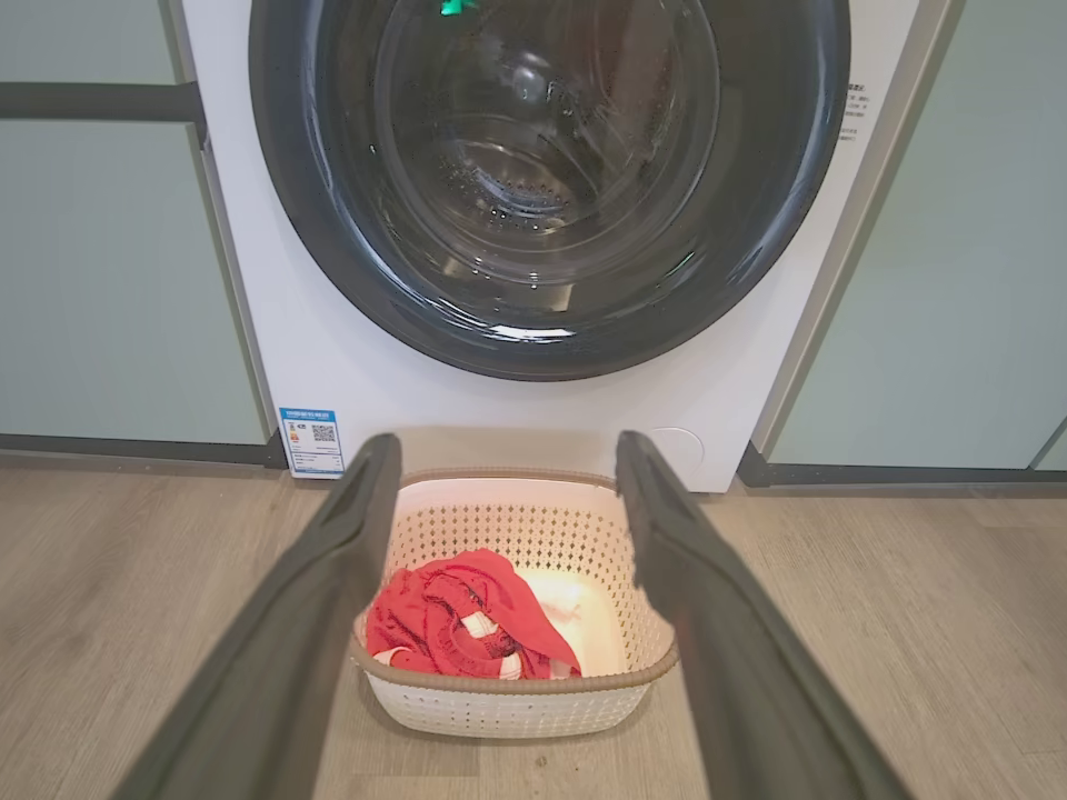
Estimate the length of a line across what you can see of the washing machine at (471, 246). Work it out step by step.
Actual size ≈ 59.2 cm
Endpoints: (230, 246), (828, 246)
Size in pixels = 828 − 230 = 598 px
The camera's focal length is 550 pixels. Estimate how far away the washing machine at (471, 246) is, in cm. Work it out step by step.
Distance = focal length × actual size ÷ size in pixels = 550 × 59.2 ÷ 598 = 54.4 cm
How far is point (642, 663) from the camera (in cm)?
50.5
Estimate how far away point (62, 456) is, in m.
0.782
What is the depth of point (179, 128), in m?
0.478
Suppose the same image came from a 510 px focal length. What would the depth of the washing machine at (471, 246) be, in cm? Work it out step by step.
Distance = focal length × actual size ÷ size in pixels = 510 × 59.2 ÷ 598 = 50.5 cm
